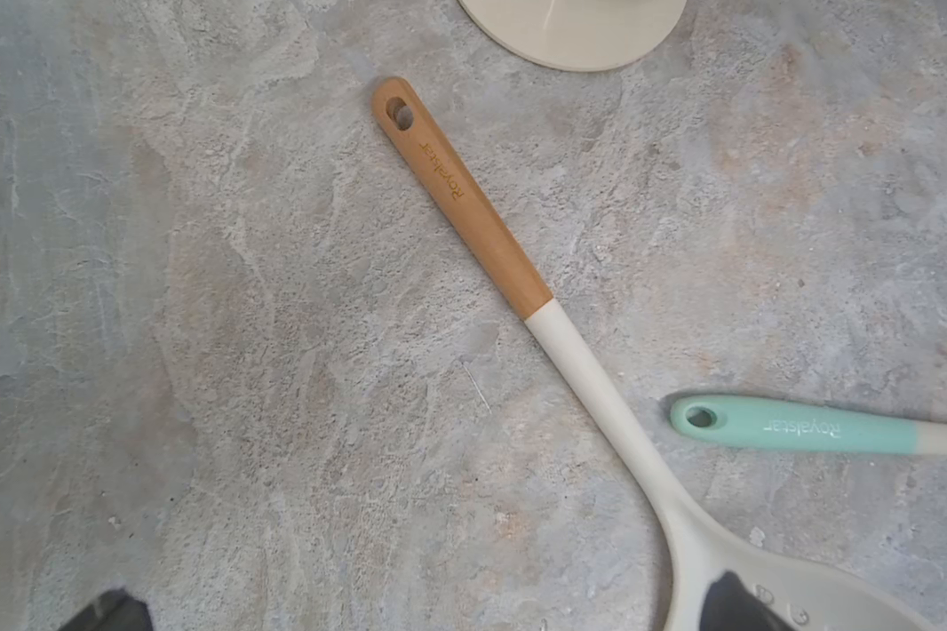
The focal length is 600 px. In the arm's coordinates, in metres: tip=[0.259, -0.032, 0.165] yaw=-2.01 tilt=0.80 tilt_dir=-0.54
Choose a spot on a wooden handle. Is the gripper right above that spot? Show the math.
Wooden handle: pixel (397, 108)
Going straight down, the gripper lands at: (391, 536)
Gap right in the picture ~ -0.001 m
Gap up in the picture ~ 0.175 m
Picture right, in the arm's axes = (cos(yaw), sin(yaw)) = (cos(-2.01), sin(-2.01)) = (-0.425, -0.905)
Picture up, in the arm's axes = (-sin(yaw), cos(yaw)) = (0.905, -0.425)
Move = gap right * picture right + gap up * picture up = -0.001 * (-0.425, -0.905) + 0.175 * (0.905, -0.425) = (0.159, -0.073) m
Target = tip + move = (0.259, -0.032) + (0.159, -0.073) = (0.418, -0.105) m
Distance to move = sqrt(0.159**2 + (-0.073)**2) = 0.175 m
Lined up (within 0.02 m)? 0.175 >= 0.02, so no
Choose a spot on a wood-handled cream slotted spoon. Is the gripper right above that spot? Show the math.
Wood-handled cream slotted spoon: pixel (859, 627)
Going straight down, the gripper lands at: (391, 536)
Gap right in the picture ~ 0.197 m
Gap up in the picture ~ -0.036 m
Picture right, in the arm's axes = (cos(yaw), sin(yaw)) = (cos(-2.01), sin(-2.01)) = (-0.425, -0.905)
Picture up, in the arm's axes = (-sin(yaw), cos(yaw)) = (0.905, -0.425)
Move = gap right * picture right + gap up * picture up = 0.197 * (-0.425, -0.905) + (-0.036) * (0.905, -0.425) = (-0.116, -0.163) m
Target = tip + move = (0.259, -0.032) + (-0.116, -0.163) = (0.143, -0.195) m
Distance to move = sqrt((-0.116)**2 + (-0.163)**2) = 0.200 m
Lined up (within 0.02 m)? 0.200 >= 0.02, so no
